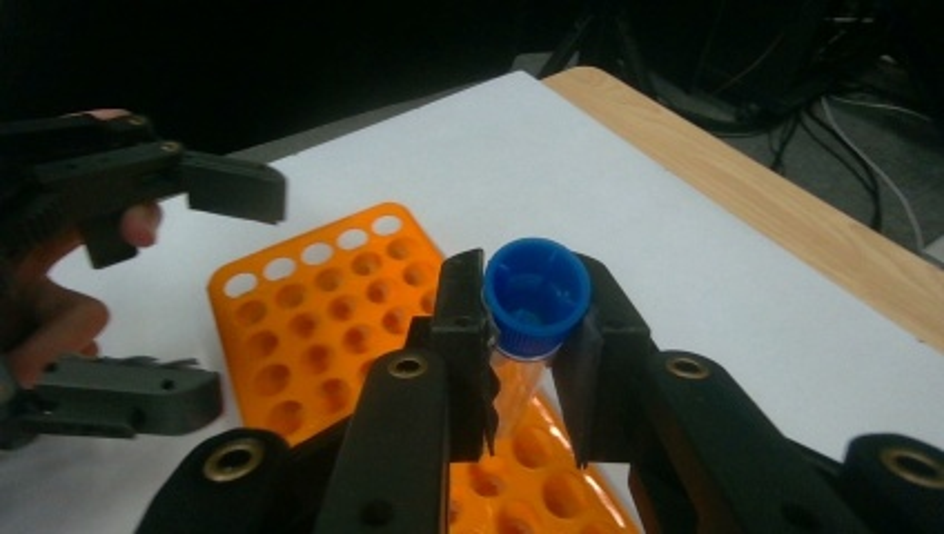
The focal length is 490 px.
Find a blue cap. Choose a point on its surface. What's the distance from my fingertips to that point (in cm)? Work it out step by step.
Where the fingertips would meet: at (509, 294), depth ≈ 11.2 cm
Blue cap: at (535, 272), depth ≈ 9.1 cm
Ahead = object depth - fingertip depth = 9.1 - 11.2 = -2.1 cm
Right of the fingertips ≈ 0.3 cm
Down from the fingertips ≈ -0.5 cm
Total distance = √(ahead² + right² + down²) = √((-2.1)² + 0.3² + (-0.5)²) = 2.2 cm
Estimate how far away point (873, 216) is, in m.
1.236
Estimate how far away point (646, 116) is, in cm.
48.6
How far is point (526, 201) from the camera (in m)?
0.382
